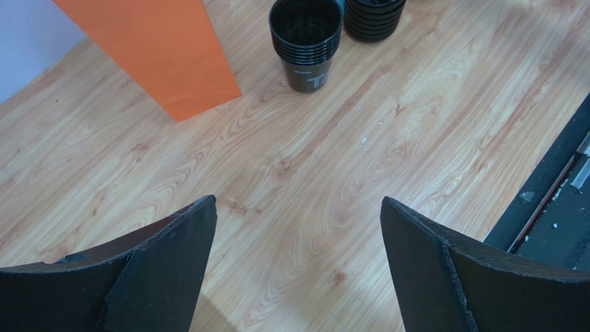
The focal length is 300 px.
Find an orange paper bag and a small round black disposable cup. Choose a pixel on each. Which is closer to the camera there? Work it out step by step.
Orange paper bag: pixel (154, 33), depth ≈ 31.3 cm
Small round black disposable cup: pixel (306, 21), depth ≈ 41.1 cm
Comparison: 31.3 < 41.1
Closer to the camera: orange paper bag
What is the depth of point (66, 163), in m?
0.457
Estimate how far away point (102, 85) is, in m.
0.496
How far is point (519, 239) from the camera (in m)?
0.405
